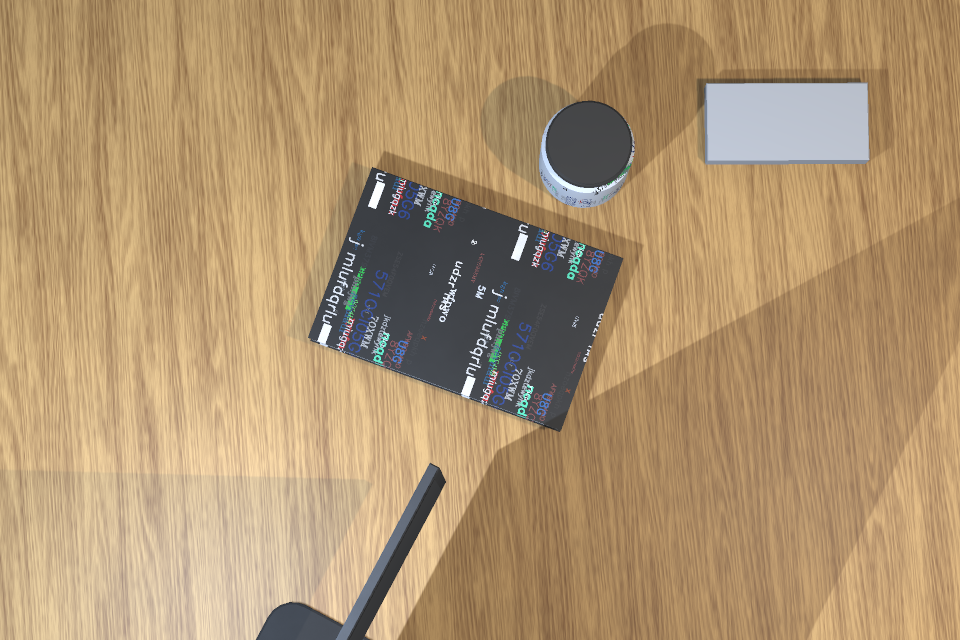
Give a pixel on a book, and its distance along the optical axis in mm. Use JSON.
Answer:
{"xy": [465, 299], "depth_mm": 2028}

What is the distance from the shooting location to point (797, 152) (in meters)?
2.05

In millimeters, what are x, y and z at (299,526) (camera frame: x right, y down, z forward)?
(-167, 191, 2037)

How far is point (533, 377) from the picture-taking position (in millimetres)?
2020

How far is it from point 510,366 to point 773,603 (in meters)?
0.33

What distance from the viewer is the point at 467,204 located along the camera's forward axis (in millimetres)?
2037

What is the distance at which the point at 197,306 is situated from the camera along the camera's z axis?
2.06 meters

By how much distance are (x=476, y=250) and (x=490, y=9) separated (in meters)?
0.24

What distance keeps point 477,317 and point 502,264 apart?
0.05 meters

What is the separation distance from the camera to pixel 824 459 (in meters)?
2.04

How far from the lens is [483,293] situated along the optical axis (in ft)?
6.66

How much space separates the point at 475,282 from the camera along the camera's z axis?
2030 millimetres

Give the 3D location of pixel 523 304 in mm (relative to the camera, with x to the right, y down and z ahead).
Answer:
(40, -14, 2027)

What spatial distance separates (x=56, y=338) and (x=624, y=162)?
0.55 m

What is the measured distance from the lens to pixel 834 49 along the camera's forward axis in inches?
82.05
